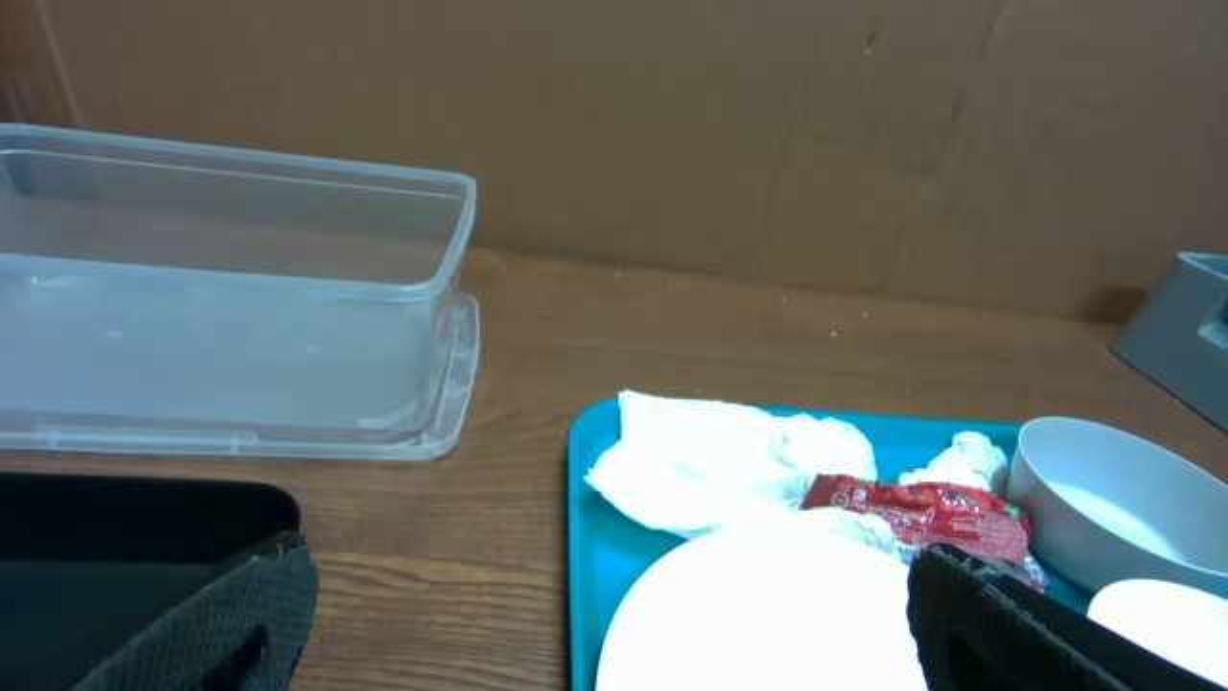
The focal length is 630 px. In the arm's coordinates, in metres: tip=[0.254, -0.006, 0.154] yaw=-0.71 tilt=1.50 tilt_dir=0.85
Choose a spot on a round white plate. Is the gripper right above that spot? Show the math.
Round white plate: pixel (764, 611)
Going straight down, the gripper lands: below the image
Offset right in the image: about 0.092 m
Offset up in the image: about 0.115 m
Image right, in the arm's axes = (cos(yaw), sin(yaw)) = (cos(-0.71), sin(-0.71)) = (0.758, -0.652)
Image up, in the arm's axes = (-sin(yaw), cos(yaw)) = (0.652, 0.758)
Move = offset right * image right + offset up * image up = 0.092 * (0.758, -0.652) + 0.115 * (0.652, 0.758) = (0.145, 0.027) m
New position = tip + move = (0.254, -0.006) + (0.145, 0.027) = (0.399, 0.021) m
Length of the move = sqrt(0.145^2 + 0.027^2) = 0.147 m
Lined up (within 0.02 m)? 0.147 >= 0.02, so no
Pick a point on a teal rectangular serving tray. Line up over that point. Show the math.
Teal rectangular serving tray: pixel (616, 548)
Going straight down, the gripper lands: below the image
Offset right in the image: about 0.026 m
Offset up in the image: about 0.149 m
Image right, in the arm's axes = (cos(yaw), sin(yaw)) = (cos(-0.71), sin(-0.71)) = (0.758, -0.652)
Image up, in the arm's axes = (-sin(yaw), cos(yaw)) = (0.652, 0.758)
Move = offset right * image right + offset up * image up = 0.026 * (0.758, -0.652) + 0.149 * (0.652, 0.758) = (0.117, 0.096) m
New position = tip + move = (0.254, -0.006) + (0.117, 0.096) = (0.371, 0.090) m
Length of the move = sqrt(0.117^2 + 0.096^2) = 0.151 m
Lined up before moving (within 0.02 m)? 0.151 >= 0.02, so no
